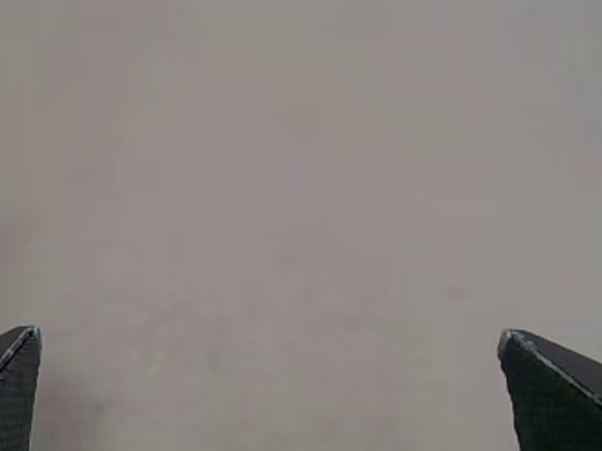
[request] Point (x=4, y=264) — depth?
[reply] That's 26.5 centimetres.
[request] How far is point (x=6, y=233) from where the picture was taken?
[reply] Somewhere near 27.7 centimetres.
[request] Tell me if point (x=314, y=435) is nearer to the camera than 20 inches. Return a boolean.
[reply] True
